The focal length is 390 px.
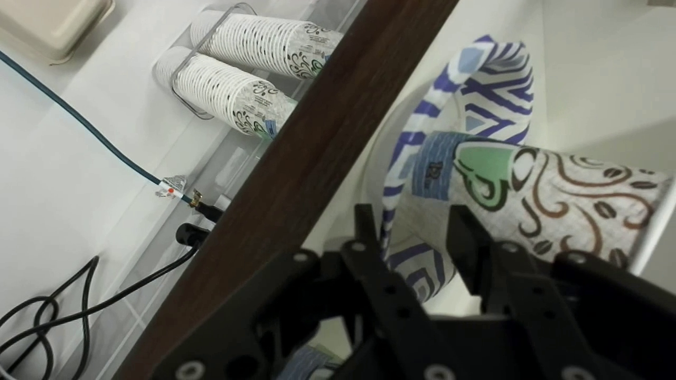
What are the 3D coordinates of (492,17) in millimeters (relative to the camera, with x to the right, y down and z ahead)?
(90, -104, 231)

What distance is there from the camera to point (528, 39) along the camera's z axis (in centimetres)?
28.0

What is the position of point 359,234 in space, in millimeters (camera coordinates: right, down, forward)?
(7, 16, 141)

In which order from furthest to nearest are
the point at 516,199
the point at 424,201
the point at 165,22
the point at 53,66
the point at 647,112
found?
the point at 165,22 → the point at 53,66 → the point at 647,112 → the point at 424,201 → the point at 516,199

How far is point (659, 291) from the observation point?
0.343ft

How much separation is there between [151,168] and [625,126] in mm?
795

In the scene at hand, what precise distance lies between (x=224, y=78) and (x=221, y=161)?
19.9 cm

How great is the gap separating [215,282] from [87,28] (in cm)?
58.2

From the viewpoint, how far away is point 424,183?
0.191 metres

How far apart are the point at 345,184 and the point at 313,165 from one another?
0.069ft

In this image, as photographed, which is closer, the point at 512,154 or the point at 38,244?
the point at 512,154

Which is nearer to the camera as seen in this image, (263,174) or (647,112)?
(263,174)

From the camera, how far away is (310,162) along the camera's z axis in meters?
0.199

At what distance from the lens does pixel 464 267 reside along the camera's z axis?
152 mm

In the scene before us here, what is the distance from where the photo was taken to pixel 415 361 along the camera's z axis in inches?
2.83

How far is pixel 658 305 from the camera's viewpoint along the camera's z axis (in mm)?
98

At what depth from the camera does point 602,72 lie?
291 mm
